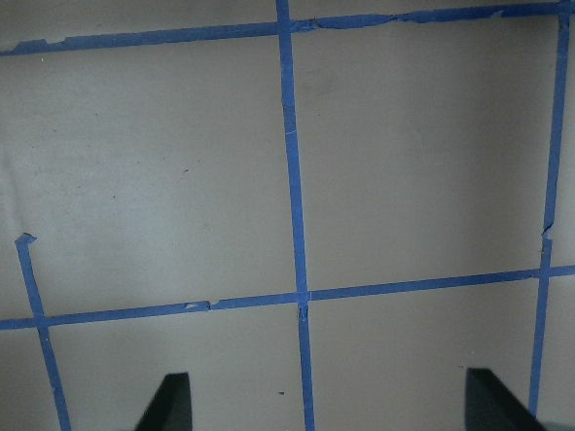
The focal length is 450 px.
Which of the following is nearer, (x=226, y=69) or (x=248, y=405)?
(x=226, y=69)

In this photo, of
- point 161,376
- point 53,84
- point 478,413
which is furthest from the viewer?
point 161,376

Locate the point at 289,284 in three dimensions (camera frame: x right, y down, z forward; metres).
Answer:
(0.002, 0.066, 0.432)

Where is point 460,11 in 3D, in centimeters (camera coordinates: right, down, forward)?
(14.5, -17.1, 37.5)

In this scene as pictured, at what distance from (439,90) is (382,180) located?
9.1cm

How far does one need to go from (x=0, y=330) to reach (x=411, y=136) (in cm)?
42.3

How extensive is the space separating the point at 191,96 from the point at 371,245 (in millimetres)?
211

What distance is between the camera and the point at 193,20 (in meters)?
0.365

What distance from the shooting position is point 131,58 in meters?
0.370

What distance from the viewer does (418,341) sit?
0.457 meters

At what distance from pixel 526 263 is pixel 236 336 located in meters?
0.295

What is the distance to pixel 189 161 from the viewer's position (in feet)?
1.298

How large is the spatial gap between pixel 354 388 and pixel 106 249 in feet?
0.932

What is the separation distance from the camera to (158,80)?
37.6 cm

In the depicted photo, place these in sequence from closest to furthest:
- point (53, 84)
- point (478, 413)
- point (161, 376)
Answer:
point (478, 413) < point (53, 84) < point (161, 376)

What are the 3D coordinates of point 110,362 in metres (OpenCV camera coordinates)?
(-0.174, 0.144, 0.443)

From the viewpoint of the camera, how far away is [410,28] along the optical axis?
14.81 inches

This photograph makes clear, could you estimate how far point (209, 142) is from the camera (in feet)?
1.285

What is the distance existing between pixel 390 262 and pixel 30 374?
368mm

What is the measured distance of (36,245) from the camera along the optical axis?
408 mm

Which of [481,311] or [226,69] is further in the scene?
[481,311]

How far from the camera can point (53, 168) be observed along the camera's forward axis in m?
0.390
